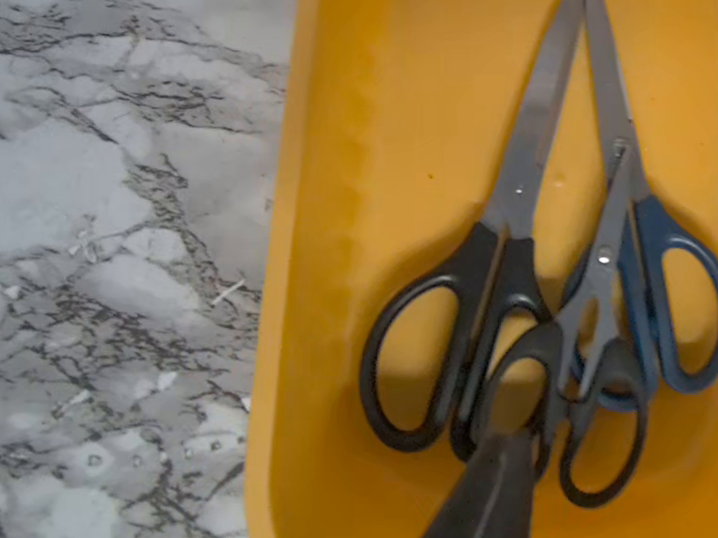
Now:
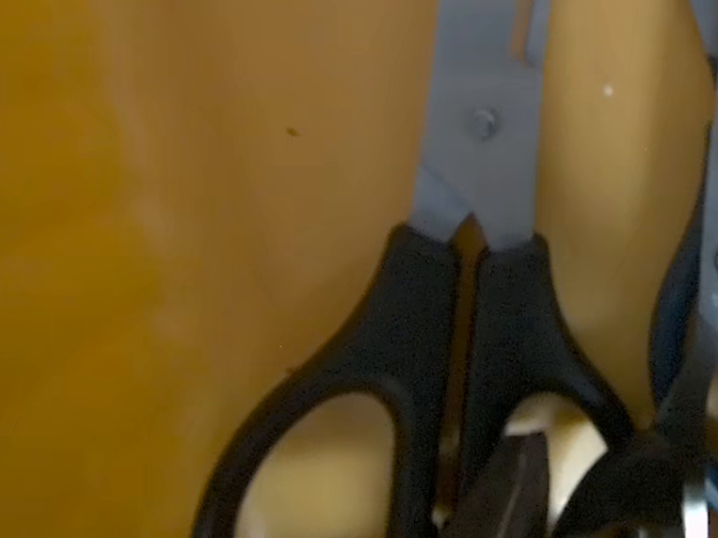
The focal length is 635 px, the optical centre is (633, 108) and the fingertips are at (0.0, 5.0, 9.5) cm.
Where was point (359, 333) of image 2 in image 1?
[454, 262]
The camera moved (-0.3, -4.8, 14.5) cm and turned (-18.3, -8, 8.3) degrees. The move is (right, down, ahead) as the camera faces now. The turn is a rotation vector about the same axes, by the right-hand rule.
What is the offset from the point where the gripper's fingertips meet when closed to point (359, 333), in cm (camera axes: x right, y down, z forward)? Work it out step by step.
Same point in image 1: (454, 262)
Lens distortion: small
Corrected for the turn = (454, 262) rotated by (18.3, 8, -8.3) degrees = (559, 72)
Parallax in y = 72 - 333 = -261 px
Pixels from centre = 72 - 108 = -36 px
Depth = (focal length × move down - pixels from centre × move ahead) / parallax = (635 × (-4.8) - (-36) × 14.5) / (-261) = (-3048 - (-522)) / (-261) = -2526 / (-261) = 9.7 cm
Right of the camera ≈ -4.2 cm
Down from the camera ≈ 3.2 cm
Offset = (right, down, depth) - fingertips = (-4.2, 3.2, 9.7) - (0.0, 5.0, 9.5) = (-4.2, -1.8, 0.2) cm
Would closing now pinch that exact spot? maybe
